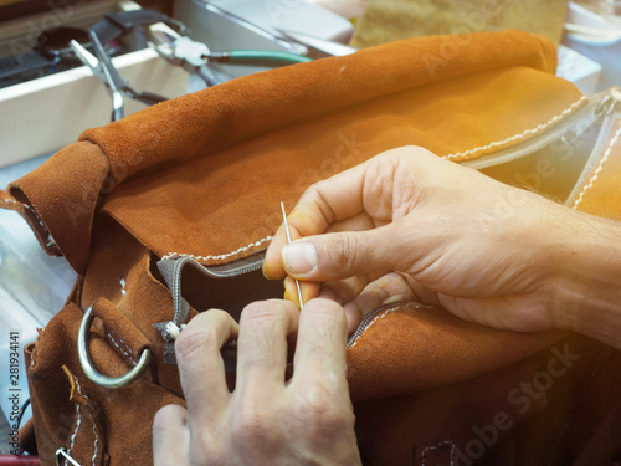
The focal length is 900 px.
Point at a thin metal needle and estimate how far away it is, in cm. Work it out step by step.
Location: (290, 244)
Edges: (281, 200), (301, 308)
Size in the image = sqrt((301 - 281)^2 + (308 - 200)^2) = 110 px
Real size ≈ 5.3 cm
Distance from the camera = focal length * real size / size in the image = 900 * 5.3 / 110 = 43.4 cm
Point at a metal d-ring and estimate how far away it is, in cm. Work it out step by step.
Location: (90, 363)
Edges: (78, 337), (133, 380)
Size in the image = sqrt((133 - 78)^2 + (380 - 337)^2) = 70 px
Real size ≈ 3.1 cm
Distance from the camera = focal length * real size / size in the image = 900 * 3.1 / 70 = 39.9 cm
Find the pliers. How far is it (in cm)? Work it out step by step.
Location: (204, 55)
Edges: (149, 45), (309, 60)
Size in the image = sqrt((309 - 149)^2 + (60 - 45)^2) = 161 px
Real size ≈ 10.6 cm
Distance from the camera = focal length * real size / size in the image = 900 * 10.6 / 161 = 59.3 cm
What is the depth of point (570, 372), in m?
0.452
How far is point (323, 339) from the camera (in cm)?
37.0
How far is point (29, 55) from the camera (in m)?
0.600
